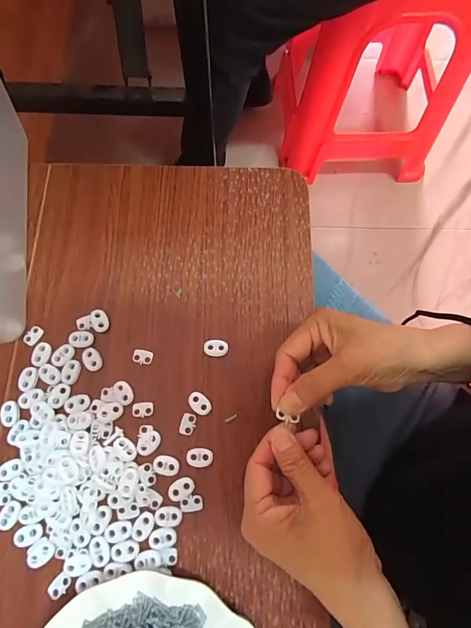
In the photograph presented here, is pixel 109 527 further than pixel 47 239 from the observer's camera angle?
No

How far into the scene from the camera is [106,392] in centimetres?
34.5

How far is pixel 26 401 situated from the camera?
0.339 metres

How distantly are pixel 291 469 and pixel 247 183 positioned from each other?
301 millimetres

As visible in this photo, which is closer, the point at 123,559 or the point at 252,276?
the point at 123,559

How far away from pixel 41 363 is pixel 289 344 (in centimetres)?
23.2

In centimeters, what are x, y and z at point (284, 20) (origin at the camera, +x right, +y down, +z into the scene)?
(7.7, -46.5, 58.9)

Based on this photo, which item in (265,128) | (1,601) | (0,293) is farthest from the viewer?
(265,128)

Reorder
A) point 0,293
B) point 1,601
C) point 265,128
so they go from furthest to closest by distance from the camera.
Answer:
point 265,128 > point 0,293 > point 1,601

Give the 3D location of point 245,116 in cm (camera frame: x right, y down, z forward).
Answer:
(2.8, -57.0, 107.5)

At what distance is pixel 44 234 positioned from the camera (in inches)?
15.53

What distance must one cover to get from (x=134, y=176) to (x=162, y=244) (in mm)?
86

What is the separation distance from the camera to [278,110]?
43.02 inches

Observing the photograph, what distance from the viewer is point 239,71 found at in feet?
2.284

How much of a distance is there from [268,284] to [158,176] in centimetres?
17.3

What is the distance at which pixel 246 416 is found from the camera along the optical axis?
340 millimetres

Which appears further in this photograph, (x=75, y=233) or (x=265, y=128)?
(x=265, y=128)

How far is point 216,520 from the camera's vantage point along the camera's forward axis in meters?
0.314

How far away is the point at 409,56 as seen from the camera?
3.574 ft

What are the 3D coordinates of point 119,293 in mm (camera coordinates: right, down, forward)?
(-116, -21, 374)

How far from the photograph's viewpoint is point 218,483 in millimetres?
321

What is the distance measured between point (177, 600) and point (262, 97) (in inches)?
45.95

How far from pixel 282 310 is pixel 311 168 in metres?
0.710
